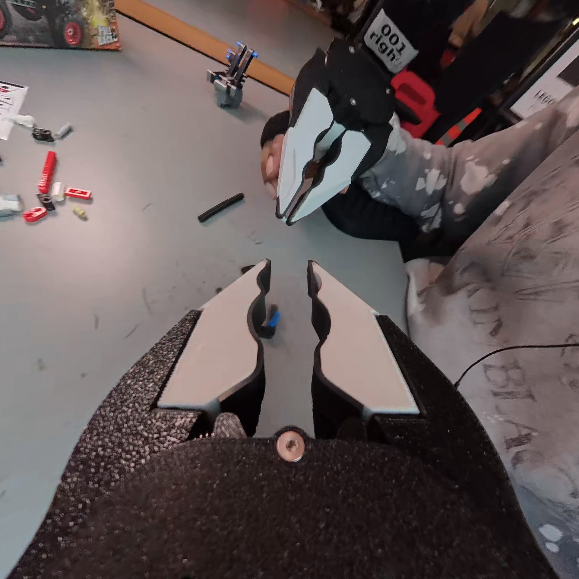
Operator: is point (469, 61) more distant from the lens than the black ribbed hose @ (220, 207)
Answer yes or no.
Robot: yes
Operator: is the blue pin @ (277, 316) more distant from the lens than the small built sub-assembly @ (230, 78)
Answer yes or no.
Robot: no
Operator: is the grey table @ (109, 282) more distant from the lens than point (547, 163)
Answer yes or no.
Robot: no
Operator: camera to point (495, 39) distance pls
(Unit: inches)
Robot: roughly 32.7 in
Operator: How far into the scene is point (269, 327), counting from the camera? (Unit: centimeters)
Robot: roughly 20.7 cm
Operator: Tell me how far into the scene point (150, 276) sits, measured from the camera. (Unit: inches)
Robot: roughly 7.9 in
